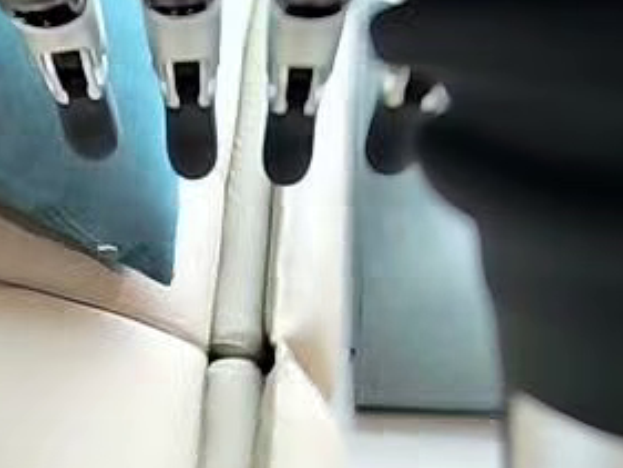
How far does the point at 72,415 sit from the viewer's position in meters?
0.49

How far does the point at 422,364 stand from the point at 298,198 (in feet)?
0.77

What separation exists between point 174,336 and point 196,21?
1.424ft

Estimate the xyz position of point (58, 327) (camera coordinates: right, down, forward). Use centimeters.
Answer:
(-19.3, 7.1, 51.9)

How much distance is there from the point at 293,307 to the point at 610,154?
0.58 m

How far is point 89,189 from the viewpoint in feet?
1.66

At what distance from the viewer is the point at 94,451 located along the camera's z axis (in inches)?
19.20

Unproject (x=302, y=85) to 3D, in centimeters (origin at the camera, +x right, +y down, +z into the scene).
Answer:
(-0.2, -2.9, 13.9)

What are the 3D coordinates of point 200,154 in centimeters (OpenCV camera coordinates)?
(-3.5, -2.5, 21.9)

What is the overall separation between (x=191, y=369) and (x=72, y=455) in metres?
0.12

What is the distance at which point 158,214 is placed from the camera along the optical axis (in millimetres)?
545

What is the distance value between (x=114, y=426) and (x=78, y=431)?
1.02 inches

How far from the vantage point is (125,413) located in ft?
1.68

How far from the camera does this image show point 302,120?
0.481ft

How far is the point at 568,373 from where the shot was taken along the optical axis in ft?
0.20

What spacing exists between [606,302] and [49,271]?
53.2 cm

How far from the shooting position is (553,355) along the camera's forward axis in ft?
0.20

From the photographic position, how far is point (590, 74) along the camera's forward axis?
0.180 ft
